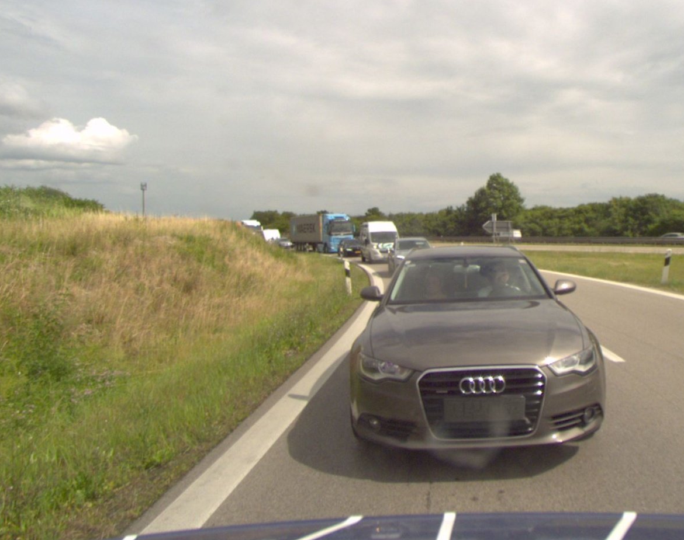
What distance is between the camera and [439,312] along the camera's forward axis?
566cm

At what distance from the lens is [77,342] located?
8839 millimetres

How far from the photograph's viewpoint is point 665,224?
61832 millimetres

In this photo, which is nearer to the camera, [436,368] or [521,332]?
[436,368]

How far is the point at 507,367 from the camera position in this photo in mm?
3395

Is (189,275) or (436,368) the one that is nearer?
(436,368)

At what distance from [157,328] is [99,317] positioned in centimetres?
109

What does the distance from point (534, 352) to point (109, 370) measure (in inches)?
264

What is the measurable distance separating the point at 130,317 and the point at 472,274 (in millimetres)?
8406

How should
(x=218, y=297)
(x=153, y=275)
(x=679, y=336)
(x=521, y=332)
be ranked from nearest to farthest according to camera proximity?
(x=521, y=332) < (x=679, y=336) < (x=153, y=275) < (x=218, y=297)

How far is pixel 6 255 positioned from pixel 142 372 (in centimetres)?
493

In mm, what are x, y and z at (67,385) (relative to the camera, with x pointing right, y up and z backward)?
(-3281, -1420, -7631)

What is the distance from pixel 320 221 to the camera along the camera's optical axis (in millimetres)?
56270

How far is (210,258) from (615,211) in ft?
219

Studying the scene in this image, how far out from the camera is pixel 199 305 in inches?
546

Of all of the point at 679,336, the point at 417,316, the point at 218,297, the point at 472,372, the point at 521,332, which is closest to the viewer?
the point at 472,372

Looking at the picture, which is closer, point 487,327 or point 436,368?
point 436,368

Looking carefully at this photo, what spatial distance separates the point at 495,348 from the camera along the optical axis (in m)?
3.51

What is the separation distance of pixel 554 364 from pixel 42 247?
12881mm

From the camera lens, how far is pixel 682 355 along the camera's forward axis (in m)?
6.43

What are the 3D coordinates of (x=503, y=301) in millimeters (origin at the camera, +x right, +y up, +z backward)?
(1759, -334, -5452)

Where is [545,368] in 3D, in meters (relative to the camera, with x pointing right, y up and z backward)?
(1.37, -0.65, -3.36)

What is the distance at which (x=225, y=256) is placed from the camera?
69.2 ft
